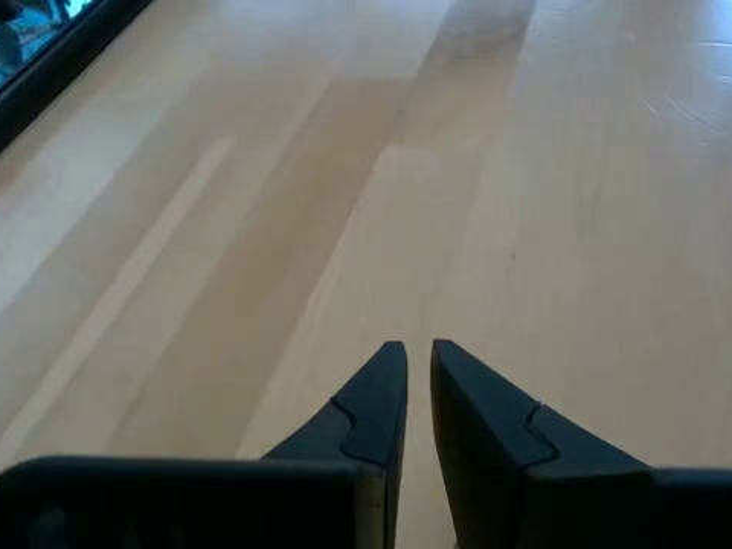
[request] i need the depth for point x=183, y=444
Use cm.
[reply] 16.7
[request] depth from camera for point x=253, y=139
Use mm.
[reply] 257
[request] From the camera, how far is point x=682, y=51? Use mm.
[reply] 227
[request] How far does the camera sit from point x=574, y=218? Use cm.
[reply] 18.6
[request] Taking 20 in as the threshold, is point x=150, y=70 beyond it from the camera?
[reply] no
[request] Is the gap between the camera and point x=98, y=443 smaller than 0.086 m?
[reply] no
